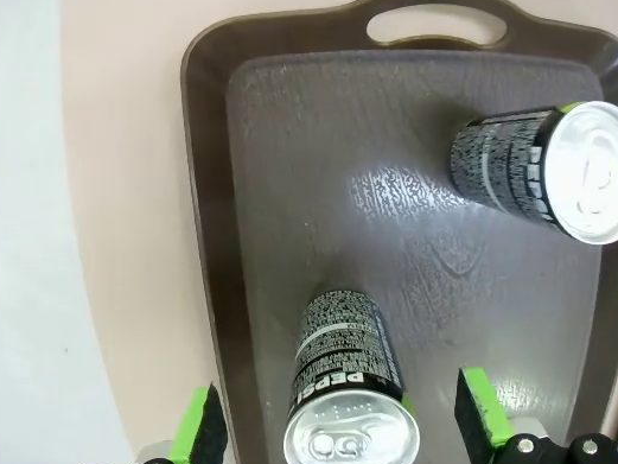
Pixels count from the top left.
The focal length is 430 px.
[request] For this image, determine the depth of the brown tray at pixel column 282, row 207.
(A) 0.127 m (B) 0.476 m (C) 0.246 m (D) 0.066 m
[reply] C
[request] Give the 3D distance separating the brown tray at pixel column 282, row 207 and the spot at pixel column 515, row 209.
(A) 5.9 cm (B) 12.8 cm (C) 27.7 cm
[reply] B
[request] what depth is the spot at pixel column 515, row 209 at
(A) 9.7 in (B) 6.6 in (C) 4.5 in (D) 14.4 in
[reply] B
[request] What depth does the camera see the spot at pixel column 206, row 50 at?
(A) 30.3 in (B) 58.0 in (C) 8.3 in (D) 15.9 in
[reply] C
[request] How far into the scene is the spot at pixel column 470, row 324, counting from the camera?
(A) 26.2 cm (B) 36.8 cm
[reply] A
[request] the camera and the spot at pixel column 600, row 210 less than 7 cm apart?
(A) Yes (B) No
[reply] B
